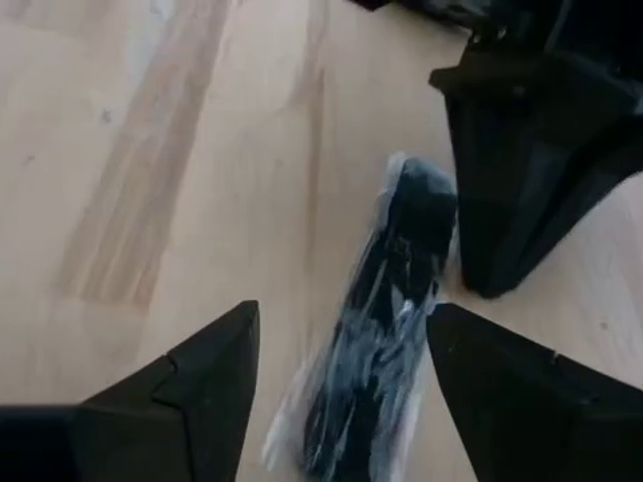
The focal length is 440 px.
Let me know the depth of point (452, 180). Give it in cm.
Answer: Roughly 19.3 centimeters from the viewpoint.
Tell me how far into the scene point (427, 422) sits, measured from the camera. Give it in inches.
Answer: The camera is 5.4 inches from point (427, 422).
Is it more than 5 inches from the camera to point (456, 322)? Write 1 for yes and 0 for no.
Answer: 0
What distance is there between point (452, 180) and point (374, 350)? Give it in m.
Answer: Estimated: 0.089 meters.
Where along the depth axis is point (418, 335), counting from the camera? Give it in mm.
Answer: Roughly 150 millimeters from the viewpoint.
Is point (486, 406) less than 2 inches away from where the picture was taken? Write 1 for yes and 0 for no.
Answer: 0
